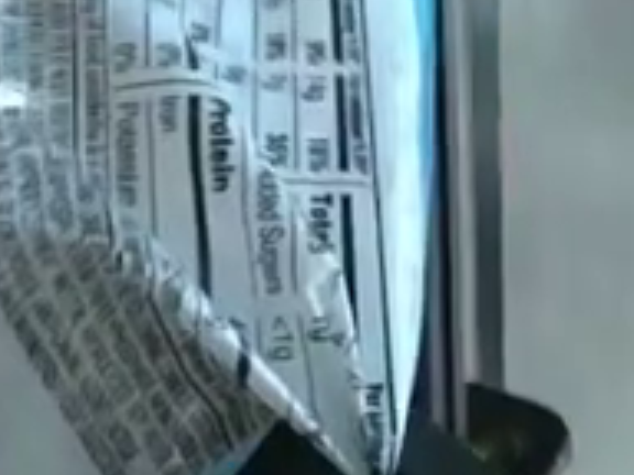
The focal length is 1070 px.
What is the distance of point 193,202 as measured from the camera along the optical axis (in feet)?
0.314

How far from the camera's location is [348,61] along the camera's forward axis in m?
0.102

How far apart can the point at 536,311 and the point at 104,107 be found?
6.583 feet

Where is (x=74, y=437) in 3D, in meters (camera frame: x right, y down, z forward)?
(-0.022, 0.018, 0.097)

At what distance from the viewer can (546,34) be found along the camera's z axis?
6.394ft

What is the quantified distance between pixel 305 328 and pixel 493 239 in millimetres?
1868

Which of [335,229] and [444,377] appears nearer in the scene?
[335,229]

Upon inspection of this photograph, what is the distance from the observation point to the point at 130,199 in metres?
0.095

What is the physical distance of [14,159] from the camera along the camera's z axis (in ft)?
0.315

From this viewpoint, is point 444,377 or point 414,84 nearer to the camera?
point 414,84

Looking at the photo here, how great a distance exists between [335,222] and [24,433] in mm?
34

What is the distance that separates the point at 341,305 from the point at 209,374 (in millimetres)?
13

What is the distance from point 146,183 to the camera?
0.096 m

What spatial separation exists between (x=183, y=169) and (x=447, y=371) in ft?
1.061

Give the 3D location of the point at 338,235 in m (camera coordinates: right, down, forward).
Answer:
(0.002, 0.000, 0.097)

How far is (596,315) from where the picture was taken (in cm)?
219.5

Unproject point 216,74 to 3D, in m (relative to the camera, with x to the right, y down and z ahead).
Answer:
(-0.009, -0.015, 0.100)

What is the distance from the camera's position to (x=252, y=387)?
0.307ft

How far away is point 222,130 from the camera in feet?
0.321
